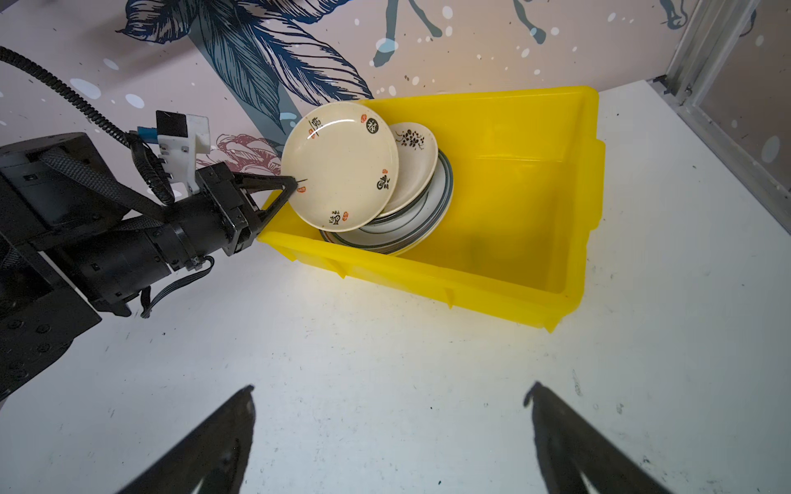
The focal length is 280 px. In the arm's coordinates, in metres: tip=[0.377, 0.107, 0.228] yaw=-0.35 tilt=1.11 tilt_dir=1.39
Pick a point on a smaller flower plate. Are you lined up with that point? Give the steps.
Smaller flower plate: pixel (417, 171)
Spot straight below the gripper: (465, 434)
Error right in the image ≈ -0.012 m
Error up in the image ≈ 0.268 m
Image right, in the arm's axes = (cos(yaw), sin(yaw)) = (cos(-0.35), sin(-0.35)) = (0.939, -0.343)
Image up, in the arm's axes = (-sin(yaw), cos(yaw)) = (0.343, 0.939)
Move = error right × image right + error up × image up = -0.012 × (0.939, -0.343) + 0.268 × (0.343, 0.939) = (0.081, 0.256) m
Target = tip + move = (0.377, 0.107) + (0.081, 0.256) = (0.458, 0.363) m
Length of the move = √(0.081² + 0.256²) = 0.269 m
Lined up (within 0.02 m)? 0.269 ≥ 0.02, so no
